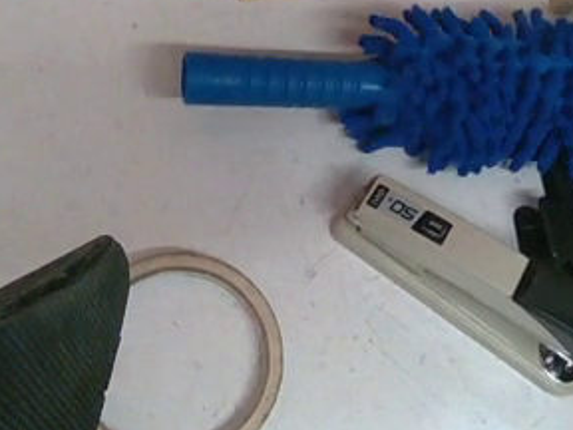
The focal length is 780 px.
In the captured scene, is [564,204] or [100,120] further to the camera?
[564,204]

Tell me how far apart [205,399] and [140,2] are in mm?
197

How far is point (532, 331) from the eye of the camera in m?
0.364

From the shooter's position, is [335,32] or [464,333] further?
[335,32]

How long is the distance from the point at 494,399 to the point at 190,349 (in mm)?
149

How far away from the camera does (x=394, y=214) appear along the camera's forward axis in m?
0.357

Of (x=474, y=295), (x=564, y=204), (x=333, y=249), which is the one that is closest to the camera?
(x=474, y=295)

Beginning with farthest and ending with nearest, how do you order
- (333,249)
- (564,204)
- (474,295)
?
(564,204) → (333,249) → (474,295)

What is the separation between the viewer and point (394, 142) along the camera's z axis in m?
0.396

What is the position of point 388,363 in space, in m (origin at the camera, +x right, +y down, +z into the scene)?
(0.049, 0.070, 0.374)

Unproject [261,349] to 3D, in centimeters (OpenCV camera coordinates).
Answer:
(-1.0, 6.0, 36.2)

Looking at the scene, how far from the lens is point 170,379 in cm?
35.1

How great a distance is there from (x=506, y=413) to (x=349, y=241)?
11.4 cm

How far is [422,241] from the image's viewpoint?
0.353 metres

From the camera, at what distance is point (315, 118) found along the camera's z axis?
40.4 centimetres

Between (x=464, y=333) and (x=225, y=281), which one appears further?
(x=464, y=333)

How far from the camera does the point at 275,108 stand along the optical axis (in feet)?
1.314

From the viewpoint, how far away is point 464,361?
38.3 centimetres

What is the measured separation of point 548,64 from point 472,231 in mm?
97

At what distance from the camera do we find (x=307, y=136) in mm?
400

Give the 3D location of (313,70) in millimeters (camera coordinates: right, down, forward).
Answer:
(13, -69, 372)

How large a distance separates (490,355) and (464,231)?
7.2cm

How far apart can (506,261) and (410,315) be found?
5.8 cm
